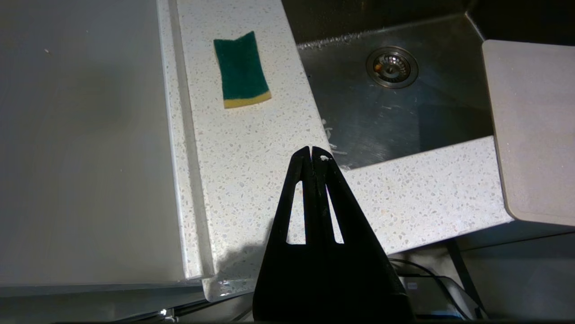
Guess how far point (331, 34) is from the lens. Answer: Around 0.675 m.
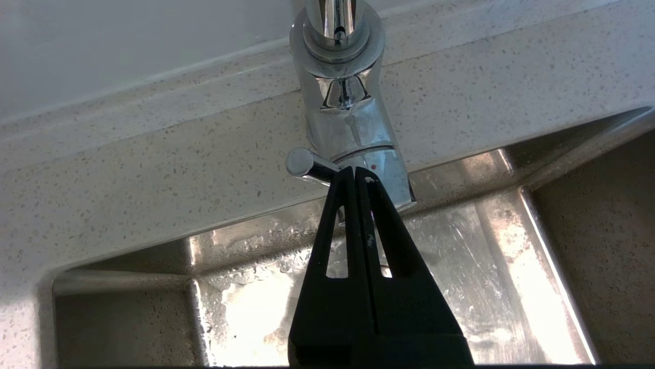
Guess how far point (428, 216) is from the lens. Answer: Around 0.393 m.
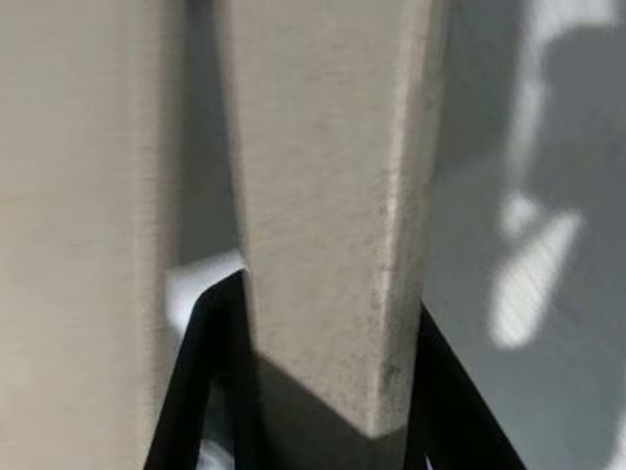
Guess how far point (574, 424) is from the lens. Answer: Around 0.334 m.
